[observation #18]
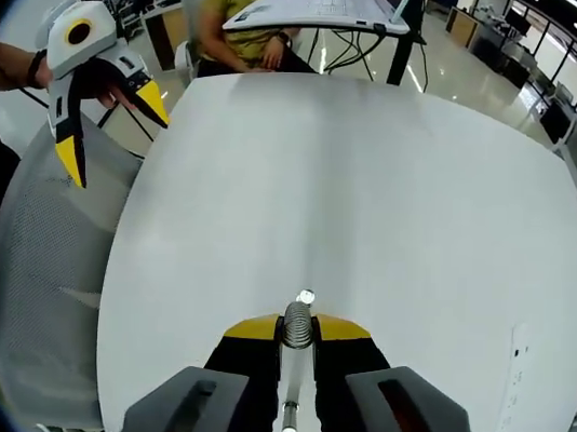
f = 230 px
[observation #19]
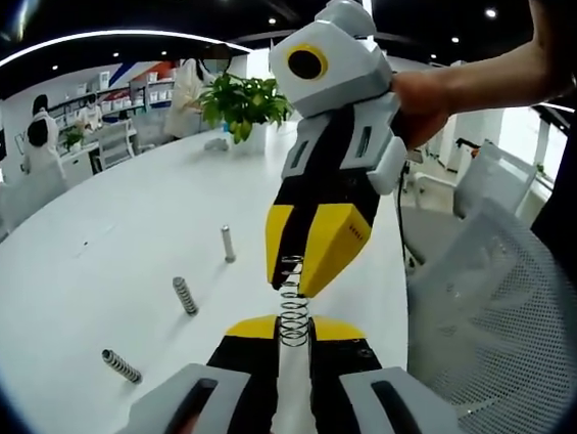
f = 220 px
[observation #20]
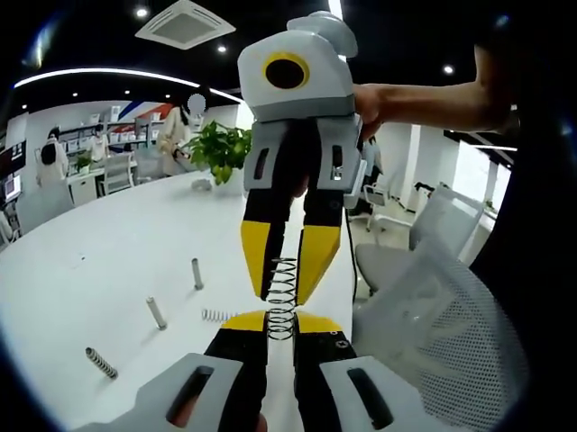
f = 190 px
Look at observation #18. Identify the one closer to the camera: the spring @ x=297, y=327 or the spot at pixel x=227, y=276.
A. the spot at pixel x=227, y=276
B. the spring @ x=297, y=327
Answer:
B
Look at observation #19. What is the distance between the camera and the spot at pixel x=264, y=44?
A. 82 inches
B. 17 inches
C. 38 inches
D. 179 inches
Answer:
D
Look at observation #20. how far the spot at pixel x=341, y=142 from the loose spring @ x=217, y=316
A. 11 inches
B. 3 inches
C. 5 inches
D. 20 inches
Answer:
A
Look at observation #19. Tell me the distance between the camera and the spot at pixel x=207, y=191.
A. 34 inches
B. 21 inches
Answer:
B
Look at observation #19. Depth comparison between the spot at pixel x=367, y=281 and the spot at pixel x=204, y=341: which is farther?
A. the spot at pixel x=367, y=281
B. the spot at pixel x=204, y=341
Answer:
A
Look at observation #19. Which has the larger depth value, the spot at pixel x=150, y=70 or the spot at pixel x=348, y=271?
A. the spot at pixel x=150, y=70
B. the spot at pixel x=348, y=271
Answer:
A
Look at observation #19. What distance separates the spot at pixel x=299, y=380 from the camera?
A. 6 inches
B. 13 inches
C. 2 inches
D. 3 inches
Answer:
A
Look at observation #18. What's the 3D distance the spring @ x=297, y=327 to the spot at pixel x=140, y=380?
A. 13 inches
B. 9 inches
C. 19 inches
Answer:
B
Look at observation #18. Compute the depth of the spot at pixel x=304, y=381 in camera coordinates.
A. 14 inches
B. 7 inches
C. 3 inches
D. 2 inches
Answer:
B
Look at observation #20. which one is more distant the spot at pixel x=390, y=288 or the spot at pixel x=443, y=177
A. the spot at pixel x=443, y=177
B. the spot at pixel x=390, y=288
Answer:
A
